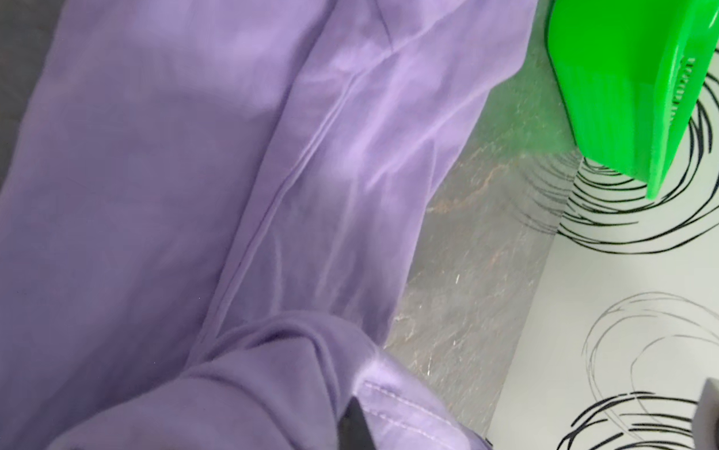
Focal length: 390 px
depth to the point at <643, 428>: 24.6 inches.
nearer to lens (the point at <312, 95> / the point at <626, 401>): The point at <312, 95>.
the point at <137, 280> depth from viewpoint: 4.3 inches.
camera depth of the point at <551, 272>: 27.2 inches.
depth of the point at <670, 434>: 23.9 inches.
the point at <73, 189> distance from viewpoint: 3.8 inches.
